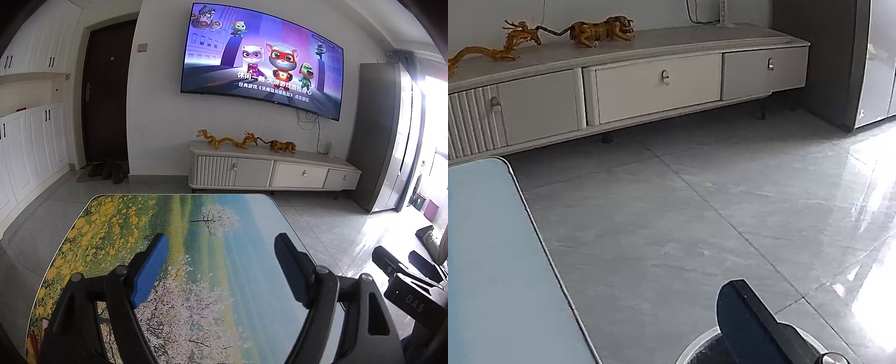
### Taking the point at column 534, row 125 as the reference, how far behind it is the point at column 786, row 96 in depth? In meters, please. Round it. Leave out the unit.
0.8

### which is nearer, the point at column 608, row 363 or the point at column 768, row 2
point at column 608, row 363

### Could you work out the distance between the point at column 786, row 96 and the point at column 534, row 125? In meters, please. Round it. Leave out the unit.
1.4

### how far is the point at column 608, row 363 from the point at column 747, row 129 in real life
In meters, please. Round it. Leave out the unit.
1.3

